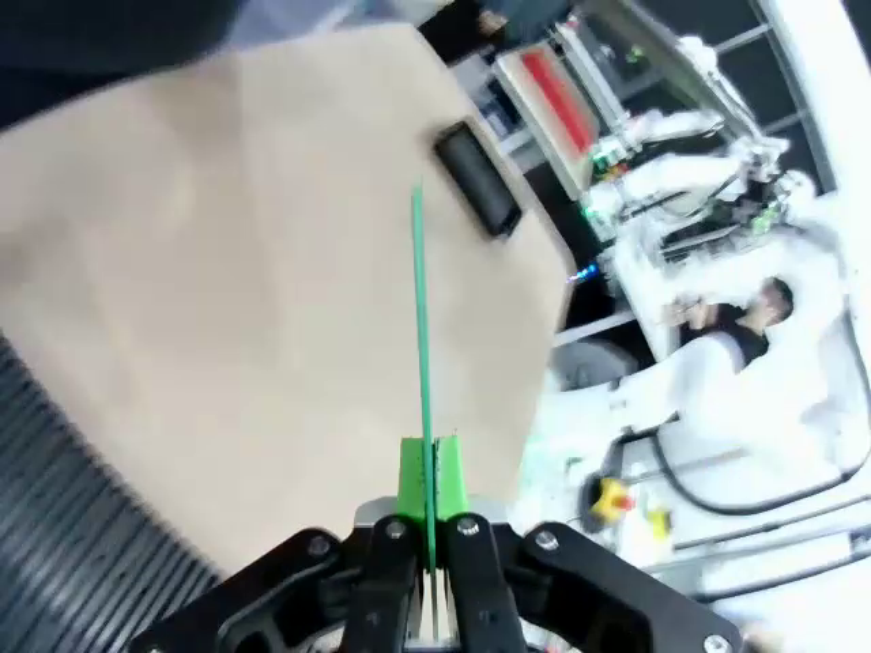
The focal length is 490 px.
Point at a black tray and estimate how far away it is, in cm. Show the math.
Position in the image: (477, 180)
Edges: (445, 129), (511, 232)
Apparent span = sqrt((511 - 445)^2 + (232 - 129)^2) = 122 px
Real span: about 18.7 cm
Distance = focal length * real span / apparent span = 490 * 18.7 / 122 = 75.1 cm
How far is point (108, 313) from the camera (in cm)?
26.8
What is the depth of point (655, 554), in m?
1.20
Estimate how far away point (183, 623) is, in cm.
7.3
